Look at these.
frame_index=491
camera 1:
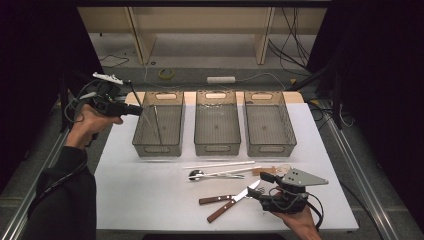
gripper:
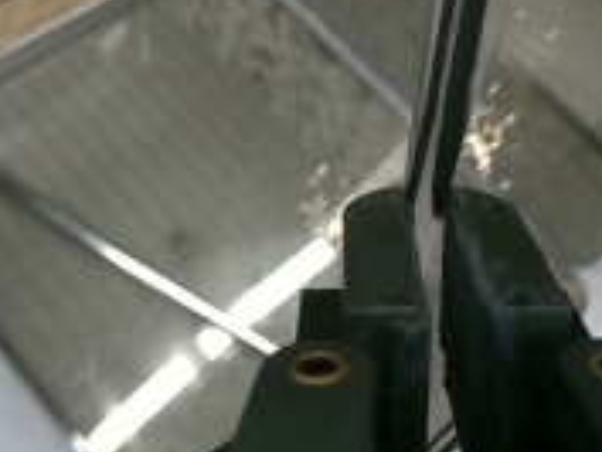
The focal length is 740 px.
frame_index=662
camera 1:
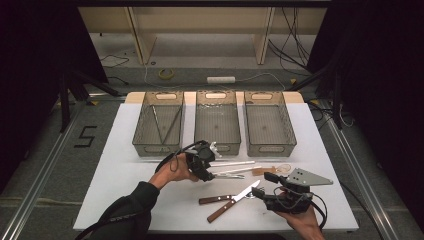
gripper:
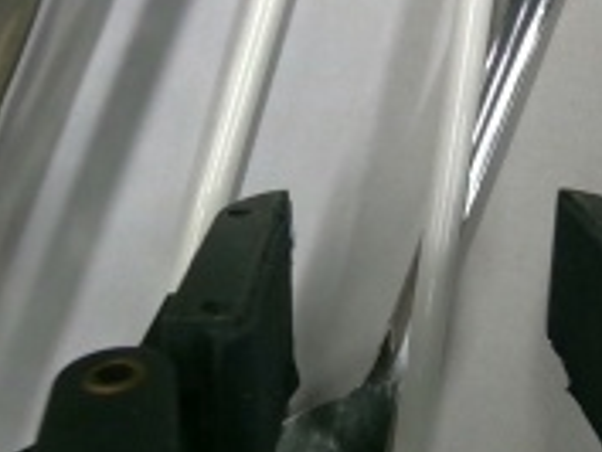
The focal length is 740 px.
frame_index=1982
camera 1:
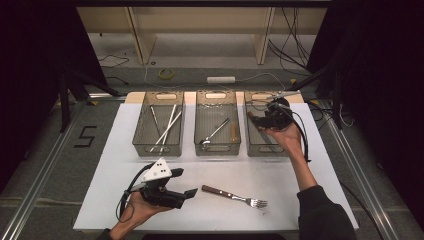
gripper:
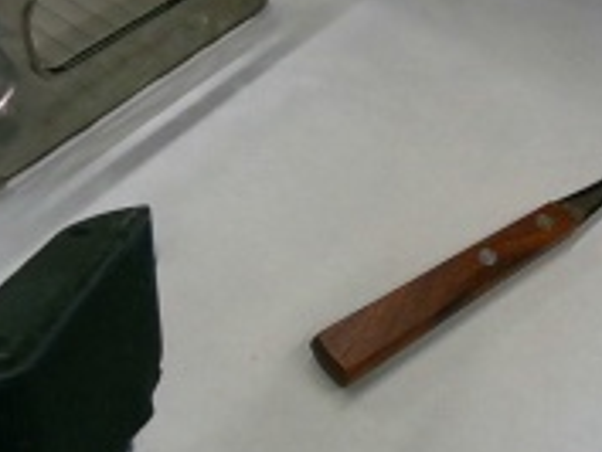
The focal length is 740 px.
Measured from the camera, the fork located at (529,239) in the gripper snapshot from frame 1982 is twenty-three centimetres away.
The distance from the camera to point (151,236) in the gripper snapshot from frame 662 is thirteen centimetres.
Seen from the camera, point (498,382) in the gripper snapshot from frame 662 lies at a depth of thirteen centimetres.
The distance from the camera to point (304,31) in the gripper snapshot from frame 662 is thirteen centimetres.
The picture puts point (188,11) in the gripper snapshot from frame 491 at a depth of thirty-six centimetres.
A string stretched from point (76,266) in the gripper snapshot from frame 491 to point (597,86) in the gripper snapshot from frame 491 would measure twenty-seven centimetres.
